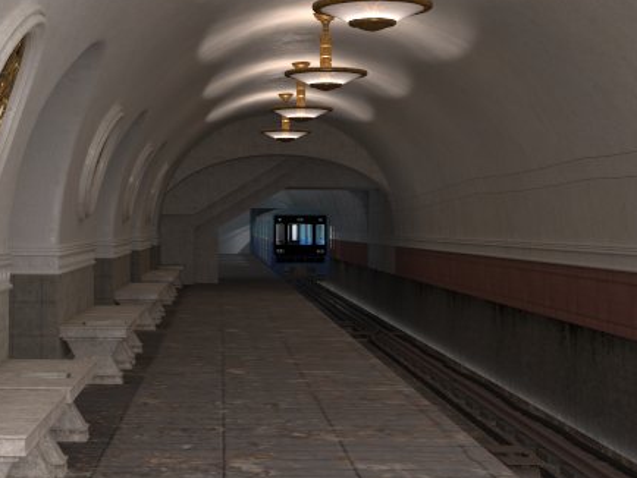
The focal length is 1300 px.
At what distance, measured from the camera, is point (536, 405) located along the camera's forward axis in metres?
18.1

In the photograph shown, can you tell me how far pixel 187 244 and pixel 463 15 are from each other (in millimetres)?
18227

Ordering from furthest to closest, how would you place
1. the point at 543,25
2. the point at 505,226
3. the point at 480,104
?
the point at 505,226
the point at 480,104
the point at 543,25

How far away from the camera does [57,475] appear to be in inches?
286

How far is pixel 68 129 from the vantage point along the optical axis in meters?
11.2

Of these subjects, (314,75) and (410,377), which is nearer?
(314,75)

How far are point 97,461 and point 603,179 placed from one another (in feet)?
25.8

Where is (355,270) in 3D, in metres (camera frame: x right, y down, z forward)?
(1.14, 0.97, 41.19)

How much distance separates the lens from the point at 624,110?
1260 cm

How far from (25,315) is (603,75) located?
5827 millimetres

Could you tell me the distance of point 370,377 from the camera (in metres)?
12.4

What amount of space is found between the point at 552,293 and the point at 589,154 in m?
2.88

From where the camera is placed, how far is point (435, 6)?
564 inches

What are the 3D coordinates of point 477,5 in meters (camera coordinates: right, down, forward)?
(1.63, -2.41, 13.48)

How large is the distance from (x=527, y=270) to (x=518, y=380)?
74.8 inches

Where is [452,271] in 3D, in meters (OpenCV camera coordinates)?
(2.37, 0.57, 23.69)

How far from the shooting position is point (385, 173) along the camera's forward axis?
98.1ft

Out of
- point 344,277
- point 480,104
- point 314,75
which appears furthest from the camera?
point 344,277

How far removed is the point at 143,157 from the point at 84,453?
10958mm

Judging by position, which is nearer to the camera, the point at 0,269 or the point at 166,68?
the point at 0,269

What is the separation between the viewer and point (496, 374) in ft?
67.5

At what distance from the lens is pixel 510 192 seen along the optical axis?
60.9 feet

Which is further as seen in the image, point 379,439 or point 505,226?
point 505,226
